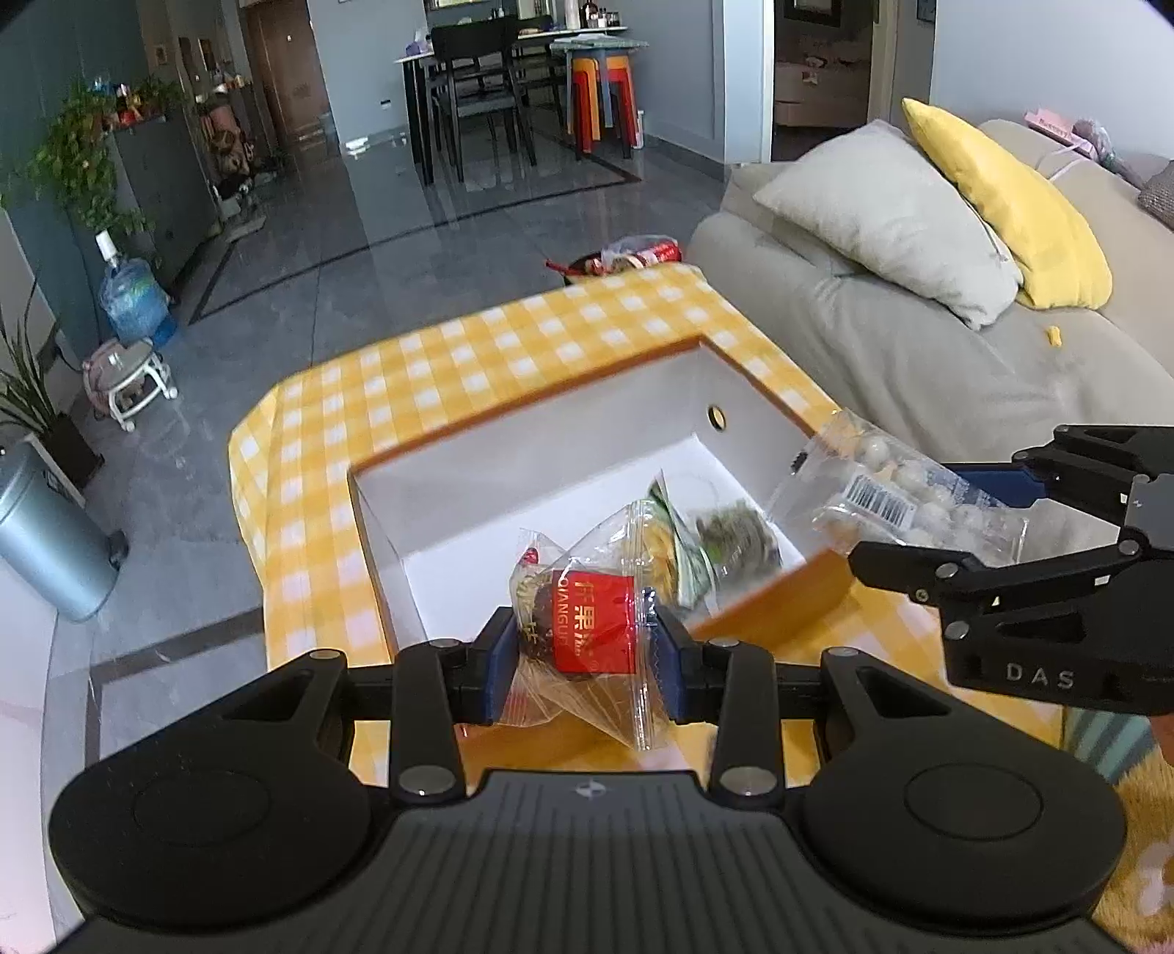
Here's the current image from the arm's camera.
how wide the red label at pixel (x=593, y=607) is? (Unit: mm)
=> Roughly 20 mm.
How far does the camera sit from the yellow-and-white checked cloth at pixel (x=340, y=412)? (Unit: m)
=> 0.582 m, roughly.
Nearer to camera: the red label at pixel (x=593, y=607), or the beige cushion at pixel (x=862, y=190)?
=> It looks like the red label is nearer.
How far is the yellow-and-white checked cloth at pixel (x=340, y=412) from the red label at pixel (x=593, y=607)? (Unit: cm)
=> Best guess: 54.6 cm.
